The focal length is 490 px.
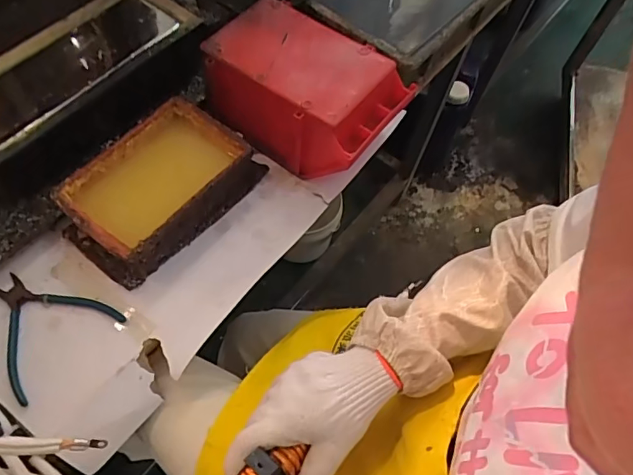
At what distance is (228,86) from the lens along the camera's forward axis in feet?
2.03

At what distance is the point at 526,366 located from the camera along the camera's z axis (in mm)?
285

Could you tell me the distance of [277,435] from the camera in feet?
1.29

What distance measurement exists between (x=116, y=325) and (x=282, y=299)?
29.52 inches

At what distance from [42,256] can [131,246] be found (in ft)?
0.46

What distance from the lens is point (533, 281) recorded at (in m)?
0.43

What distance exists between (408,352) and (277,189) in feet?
1.00

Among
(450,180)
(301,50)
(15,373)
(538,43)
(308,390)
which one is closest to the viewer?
(308,390)

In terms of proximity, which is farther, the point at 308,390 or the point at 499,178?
the point at 499,178

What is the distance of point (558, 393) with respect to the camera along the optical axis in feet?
0.84

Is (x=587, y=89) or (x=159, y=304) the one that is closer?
(x=159, y=304)

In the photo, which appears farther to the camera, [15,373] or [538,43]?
[538,43]

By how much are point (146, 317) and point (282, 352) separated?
0.554 ft

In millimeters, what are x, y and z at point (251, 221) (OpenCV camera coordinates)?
(-81, -20, 600)

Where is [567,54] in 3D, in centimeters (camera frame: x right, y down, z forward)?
(104.0, -76.1, 210.9)

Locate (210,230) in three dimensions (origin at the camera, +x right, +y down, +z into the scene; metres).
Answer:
(-0.129, -0.008, 0.591)

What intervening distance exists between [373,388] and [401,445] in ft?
0.27

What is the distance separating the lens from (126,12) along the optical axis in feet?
2.25

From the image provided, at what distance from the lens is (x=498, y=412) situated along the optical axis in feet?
0.93

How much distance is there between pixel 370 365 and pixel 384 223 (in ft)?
3.89

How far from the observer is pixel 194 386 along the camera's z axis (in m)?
0.55

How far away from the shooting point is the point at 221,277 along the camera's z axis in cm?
55.4

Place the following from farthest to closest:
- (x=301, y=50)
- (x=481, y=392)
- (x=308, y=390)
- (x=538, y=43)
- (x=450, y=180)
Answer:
(x=538, y=43) > (x=450, y=180) > (x=301, y=50) > (x=308, y=390) > (x=481, y=392)
